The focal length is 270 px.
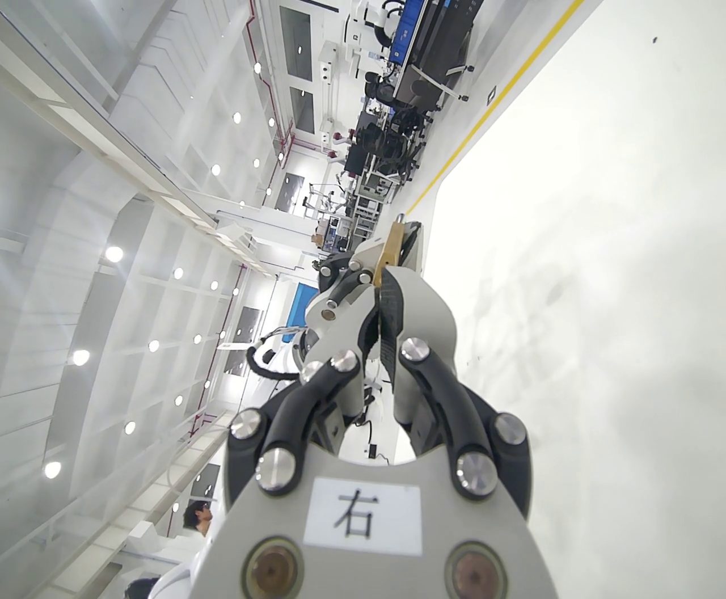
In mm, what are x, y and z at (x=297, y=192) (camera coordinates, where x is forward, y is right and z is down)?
(5321, -1393, -1753)

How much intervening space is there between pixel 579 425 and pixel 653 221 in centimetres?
13.0

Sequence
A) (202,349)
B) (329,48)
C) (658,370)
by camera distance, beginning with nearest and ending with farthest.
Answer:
(658,370) < (329,48) < (202,349)

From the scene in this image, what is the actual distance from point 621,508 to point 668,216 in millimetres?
159

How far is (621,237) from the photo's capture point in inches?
6.53

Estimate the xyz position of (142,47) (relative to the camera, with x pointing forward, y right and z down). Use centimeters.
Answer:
(245.8, -227.4, -232.3)

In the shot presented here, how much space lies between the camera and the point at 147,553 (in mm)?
2806

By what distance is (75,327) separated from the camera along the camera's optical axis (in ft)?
7.864

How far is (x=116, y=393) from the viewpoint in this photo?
10.197ft

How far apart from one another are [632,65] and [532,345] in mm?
210

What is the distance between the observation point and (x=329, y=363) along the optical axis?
0.082 m

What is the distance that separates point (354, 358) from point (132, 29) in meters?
3.970

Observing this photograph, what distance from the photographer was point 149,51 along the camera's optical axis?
2521mm

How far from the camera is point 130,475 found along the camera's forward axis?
3396 mm

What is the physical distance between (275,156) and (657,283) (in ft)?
20.348

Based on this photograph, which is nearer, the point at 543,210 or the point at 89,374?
the point at 543,210

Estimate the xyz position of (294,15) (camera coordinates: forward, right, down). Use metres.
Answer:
(4.073, -1.194, -4.163)

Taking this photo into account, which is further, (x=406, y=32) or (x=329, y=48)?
(x=329, y=48)

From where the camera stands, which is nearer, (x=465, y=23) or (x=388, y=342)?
(x=388, y=342)

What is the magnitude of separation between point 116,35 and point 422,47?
281.5 cm

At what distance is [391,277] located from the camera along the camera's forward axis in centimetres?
11.8

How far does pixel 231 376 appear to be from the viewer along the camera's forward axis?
5027 millimetres

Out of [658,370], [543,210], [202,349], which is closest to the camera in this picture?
[658,370]
